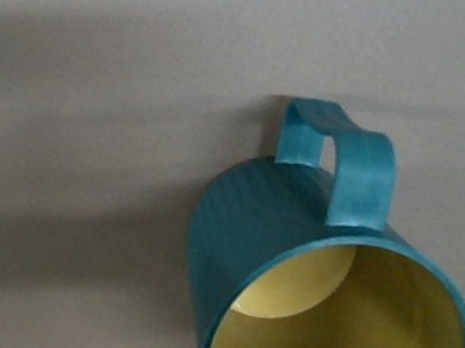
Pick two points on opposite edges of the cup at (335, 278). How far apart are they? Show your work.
Real size ≈ 6.6 cm
Edges: (197, 327), (415, 250)
Apparent size = √((415 - 197)² + (327 - 250)²) = 231 px
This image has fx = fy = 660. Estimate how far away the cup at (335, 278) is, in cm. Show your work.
Depth = focal length · real size / apparent size = 660 · 6.6 / 231 = 18.9 cm
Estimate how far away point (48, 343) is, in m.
0.286
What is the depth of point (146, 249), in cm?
27.5
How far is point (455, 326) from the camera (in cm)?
19.3
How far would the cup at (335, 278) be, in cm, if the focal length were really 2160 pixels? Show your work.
Depth = focal length · real size / apparent size = 2160 · 6.6 / 231 = 61.7 cm
